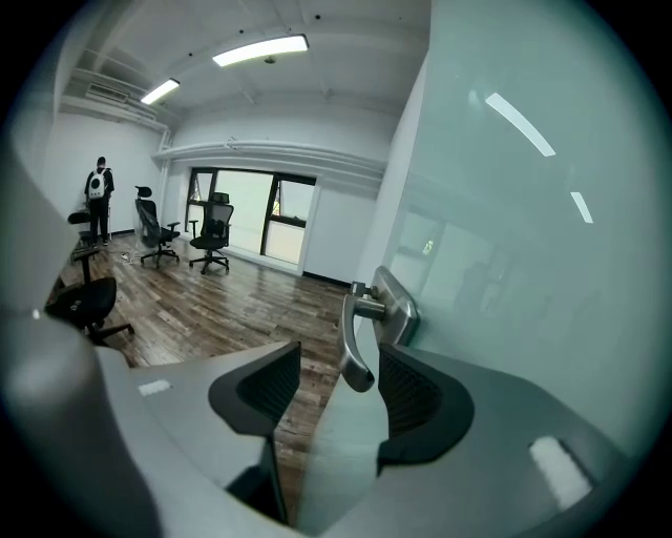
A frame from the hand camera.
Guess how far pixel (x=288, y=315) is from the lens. Roughly 65 inches.
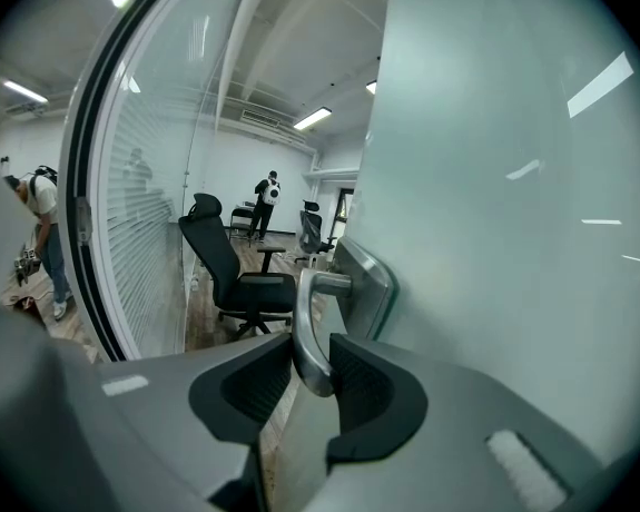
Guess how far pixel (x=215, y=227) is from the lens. Roughly 44 inches.
